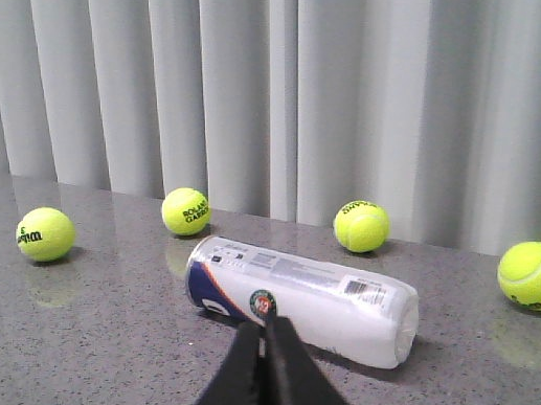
From the tennis can located at (356, 313), how far is the Wilson ball located at (44, 233) in meters?
0.402 m.

Give your best guess for how wide the Wilson ball located at (44, 233) is. Use meters.
0.065 m.

The Wilson ball located at (44, 233) is how far from the camera in meters?
0.622 m.

